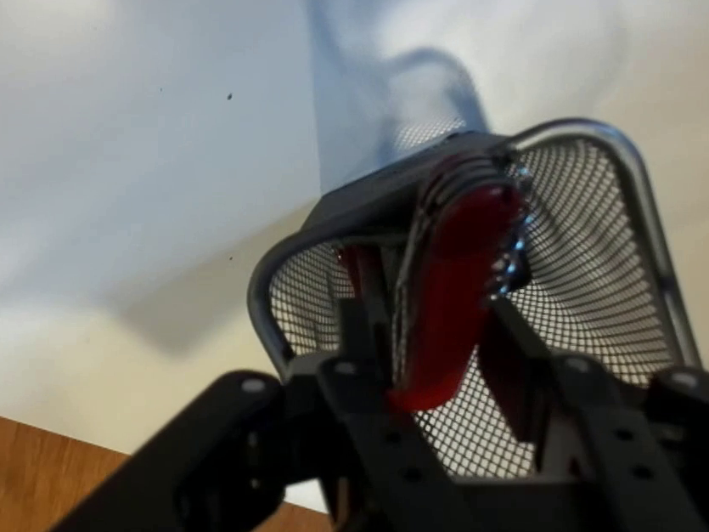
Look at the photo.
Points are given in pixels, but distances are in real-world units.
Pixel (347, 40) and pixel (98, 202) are 12cm apart.
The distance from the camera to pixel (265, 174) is 25cm.
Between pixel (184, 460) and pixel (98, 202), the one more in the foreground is pixel (184, 460).
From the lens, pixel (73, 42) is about 23cm away.
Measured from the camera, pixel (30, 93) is 24cm away.
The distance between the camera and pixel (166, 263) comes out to 27cm.
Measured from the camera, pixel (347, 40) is 24cm away.
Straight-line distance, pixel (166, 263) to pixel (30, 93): 9cm.
